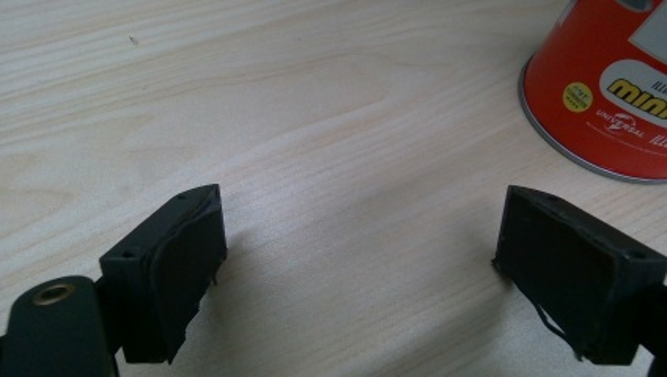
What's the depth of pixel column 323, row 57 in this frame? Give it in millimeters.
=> 141
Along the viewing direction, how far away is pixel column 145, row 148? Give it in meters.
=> 0.120
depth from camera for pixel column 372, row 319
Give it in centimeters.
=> 9.3
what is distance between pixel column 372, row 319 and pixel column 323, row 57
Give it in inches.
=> 4.1
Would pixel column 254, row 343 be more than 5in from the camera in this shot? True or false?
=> false
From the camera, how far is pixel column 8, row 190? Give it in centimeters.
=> 11.2
